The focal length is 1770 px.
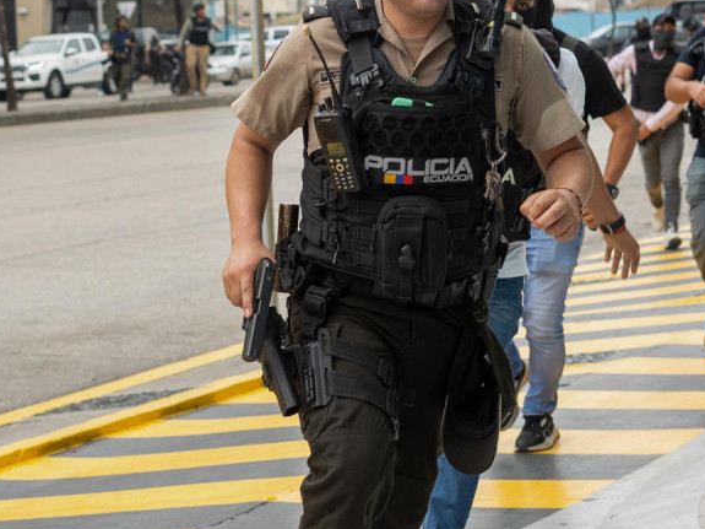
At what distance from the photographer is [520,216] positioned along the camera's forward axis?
15.2ft

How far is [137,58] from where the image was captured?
53.7 metres

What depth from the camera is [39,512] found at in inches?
263

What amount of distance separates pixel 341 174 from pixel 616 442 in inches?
147

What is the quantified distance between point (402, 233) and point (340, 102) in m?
0.33

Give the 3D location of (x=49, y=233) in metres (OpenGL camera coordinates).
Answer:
(-2.68, 0.27, -15.74)

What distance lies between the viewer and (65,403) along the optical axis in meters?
8.81

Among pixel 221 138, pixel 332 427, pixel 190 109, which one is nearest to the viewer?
pixel 332 427

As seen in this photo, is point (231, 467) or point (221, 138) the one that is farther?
point (221, 138)

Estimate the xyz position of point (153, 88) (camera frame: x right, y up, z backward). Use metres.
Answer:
(-5.99, 5.29, -53.35)

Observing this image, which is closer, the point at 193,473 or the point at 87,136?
the point at 193,473

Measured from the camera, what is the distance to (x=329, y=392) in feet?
12.2

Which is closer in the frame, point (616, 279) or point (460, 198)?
point (460, 198)

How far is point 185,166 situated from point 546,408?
16.0 m

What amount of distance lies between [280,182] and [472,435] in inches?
636

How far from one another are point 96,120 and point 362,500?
107 ft

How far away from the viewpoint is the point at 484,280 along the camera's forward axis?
13.1 feet

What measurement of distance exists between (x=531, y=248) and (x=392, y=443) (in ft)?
10.3

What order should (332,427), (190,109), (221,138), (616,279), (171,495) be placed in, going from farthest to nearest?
(190,109) → (221,138) → (616,279) → (171,495) → (332,427)

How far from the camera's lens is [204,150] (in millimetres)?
25554

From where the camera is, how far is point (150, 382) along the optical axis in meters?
9.25

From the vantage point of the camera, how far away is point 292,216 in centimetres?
399

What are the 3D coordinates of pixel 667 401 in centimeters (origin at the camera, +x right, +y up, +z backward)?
(142, -62, -796)
